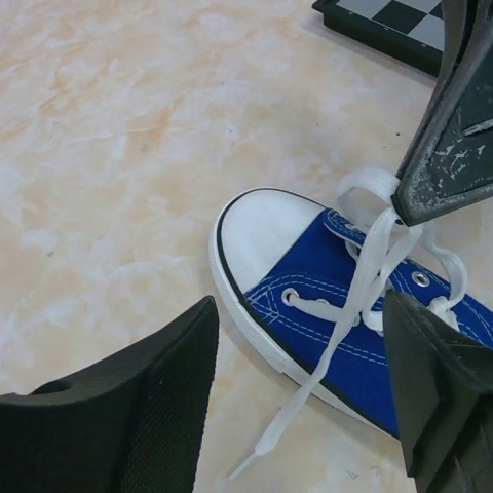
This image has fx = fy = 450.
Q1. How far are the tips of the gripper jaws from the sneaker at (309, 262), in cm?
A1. 9 centimeters from the fingertips.

